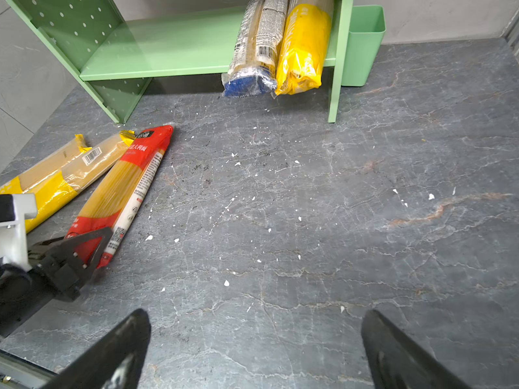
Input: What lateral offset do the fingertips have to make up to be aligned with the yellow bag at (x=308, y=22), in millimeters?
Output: right by 75mm
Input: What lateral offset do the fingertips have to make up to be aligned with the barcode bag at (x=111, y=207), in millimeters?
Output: left by 240mm
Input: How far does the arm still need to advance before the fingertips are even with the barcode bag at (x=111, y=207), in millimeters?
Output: 259mm
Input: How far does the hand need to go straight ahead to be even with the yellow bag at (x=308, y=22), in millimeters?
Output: 305mm
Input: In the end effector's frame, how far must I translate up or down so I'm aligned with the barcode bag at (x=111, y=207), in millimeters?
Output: down by 95mm
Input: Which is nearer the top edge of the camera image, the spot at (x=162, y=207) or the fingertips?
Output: the spot at (x=162, y=207)
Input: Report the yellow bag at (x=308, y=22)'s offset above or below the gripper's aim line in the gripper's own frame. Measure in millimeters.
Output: up by 151mm
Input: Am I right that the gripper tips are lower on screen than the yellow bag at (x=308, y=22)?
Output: yes
